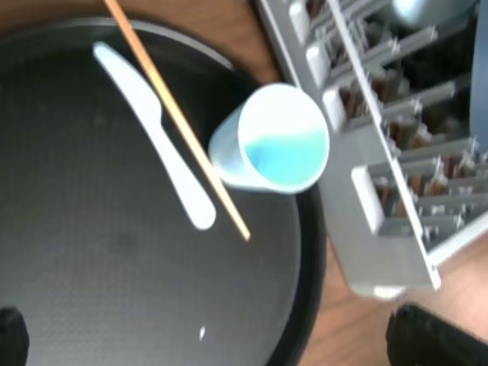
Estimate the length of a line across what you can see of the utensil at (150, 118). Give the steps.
Actual size ~ 17.0 cm
Opposite edges: (108, 46), (212, 224)
Size in the image = sqrt((212 - 108)**2 + (224 - 46)**2) = 206 px
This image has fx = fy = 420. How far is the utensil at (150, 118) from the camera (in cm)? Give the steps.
Depth = focal length * actual size / size in the image = 420 * 17.0 / 206 = 34.7 cm
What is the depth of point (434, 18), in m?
0.404
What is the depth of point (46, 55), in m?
0.321
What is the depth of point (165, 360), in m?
0.333
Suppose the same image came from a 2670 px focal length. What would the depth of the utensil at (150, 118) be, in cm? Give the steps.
Depth = focal length * actual size / size in the image = 2670 * 17.0 / 206 = 220.3 cm
